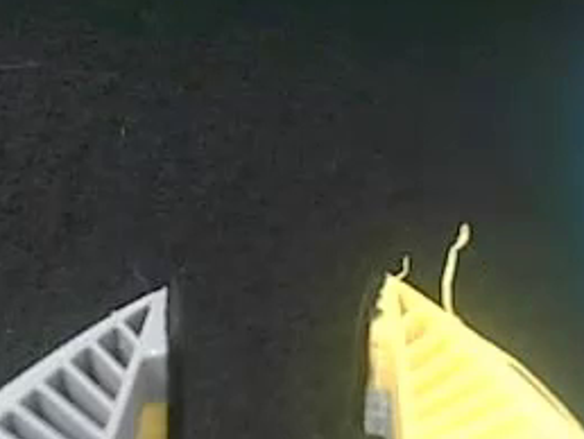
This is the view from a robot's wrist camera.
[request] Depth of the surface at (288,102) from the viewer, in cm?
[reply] 29.2 cm
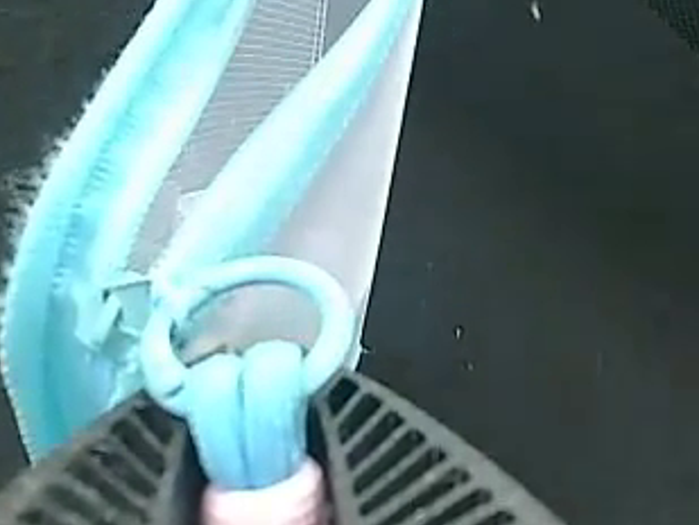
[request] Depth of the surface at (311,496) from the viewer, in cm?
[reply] 11.2 cm
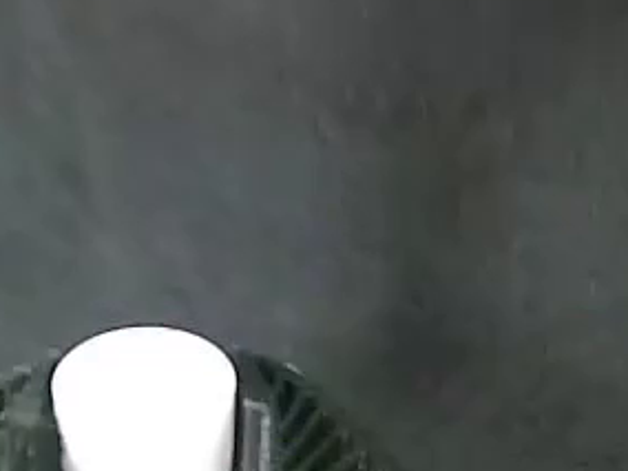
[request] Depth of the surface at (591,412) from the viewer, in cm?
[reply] 20.6 cm
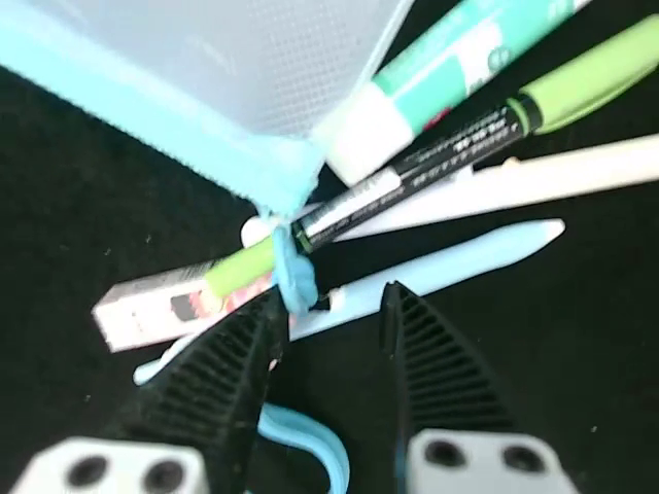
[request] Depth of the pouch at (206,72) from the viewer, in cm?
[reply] 13.0 cm
